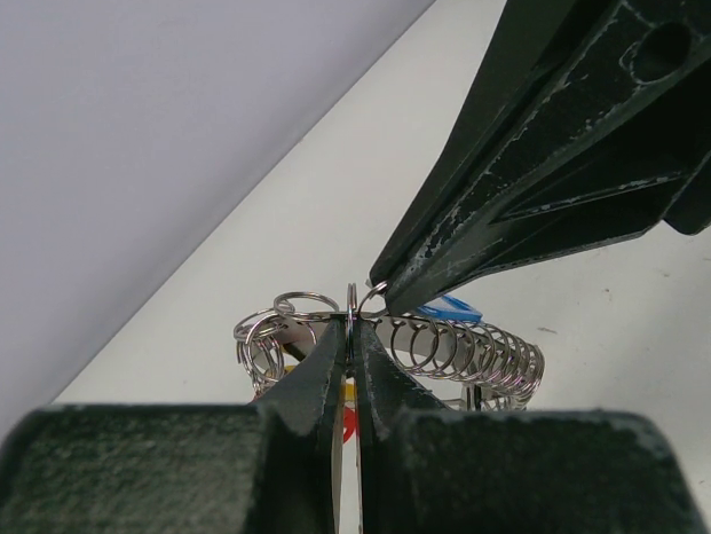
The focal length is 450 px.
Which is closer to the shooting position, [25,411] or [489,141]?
[489,141]

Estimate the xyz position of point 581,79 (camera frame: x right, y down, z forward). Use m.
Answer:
(0.043, -0.036, 0.086)

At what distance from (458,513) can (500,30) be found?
0.100 metres

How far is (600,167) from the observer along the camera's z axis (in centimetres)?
11.0

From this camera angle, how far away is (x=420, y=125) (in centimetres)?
58.0

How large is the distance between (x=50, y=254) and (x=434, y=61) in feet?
1.894

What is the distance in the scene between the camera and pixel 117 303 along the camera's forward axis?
630mm

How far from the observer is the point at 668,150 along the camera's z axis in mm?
109

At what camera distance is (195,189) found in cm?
64.0

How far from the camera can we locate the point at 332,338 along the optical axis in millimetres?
122

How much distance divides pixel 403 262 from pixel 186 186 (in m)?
0.581

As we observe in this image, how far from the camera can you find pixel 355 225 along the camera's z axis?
1.737 feet

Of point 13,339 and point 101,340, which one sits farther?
point 101,340

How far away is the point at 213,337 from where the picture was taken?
1.732 feet

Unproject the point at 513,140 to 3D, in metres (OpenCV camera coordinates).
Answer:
(0.034, -0.027, 0.096)

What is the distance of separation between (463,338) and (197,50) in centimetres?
56.7

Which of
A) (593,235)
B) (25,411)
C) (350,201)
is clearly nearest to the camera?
(593,235)

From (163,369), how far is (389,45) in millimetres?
603

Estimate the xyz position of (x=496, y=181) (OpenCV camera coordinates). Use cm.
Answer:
(3.1, -1.9, 9.9)

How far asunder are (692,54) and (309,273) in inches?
18.06

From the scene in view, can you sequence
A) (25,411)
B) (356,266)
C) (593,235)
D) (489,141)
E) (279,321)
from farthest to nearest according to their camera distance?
(25,411) > (356,266) > (279,321) > (593,235) > (489,141)

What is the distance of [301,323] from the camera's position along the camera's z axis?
0.156 meters

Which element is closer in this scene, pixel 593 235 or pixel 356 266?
pixel 593 235
